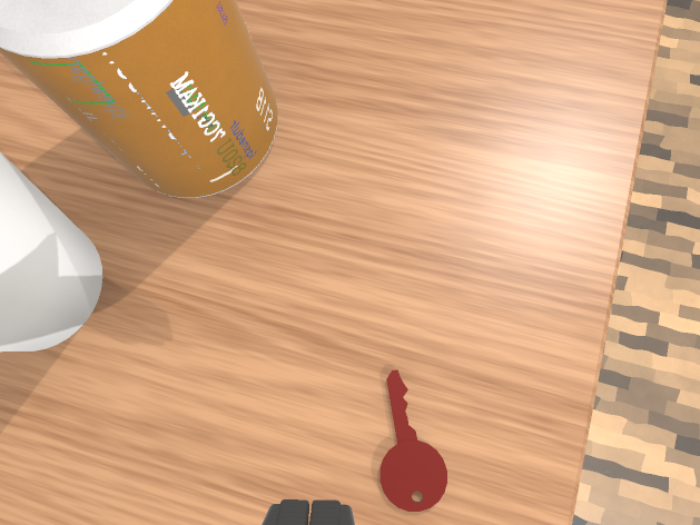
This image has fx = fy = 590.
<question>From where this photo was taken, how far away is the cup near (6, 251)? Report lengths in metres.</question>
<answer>About 0.182m from the camera.</answer>
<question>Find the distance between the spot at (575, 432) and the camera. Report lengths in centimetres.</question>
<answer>Maybe 22.0cm.</answer>
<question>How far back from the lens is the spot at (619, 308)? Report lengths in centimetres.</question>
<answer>About 104.0cm.</answer>
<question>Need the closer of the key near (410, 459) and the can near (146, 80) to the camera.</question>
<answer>Looks like the can.</answer>
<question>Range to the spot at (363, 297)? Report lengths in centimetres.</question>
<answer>I'd estimate 24.3cm.</answer>
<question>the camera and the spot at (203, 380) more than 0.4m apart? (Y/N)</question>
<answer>N</answer>
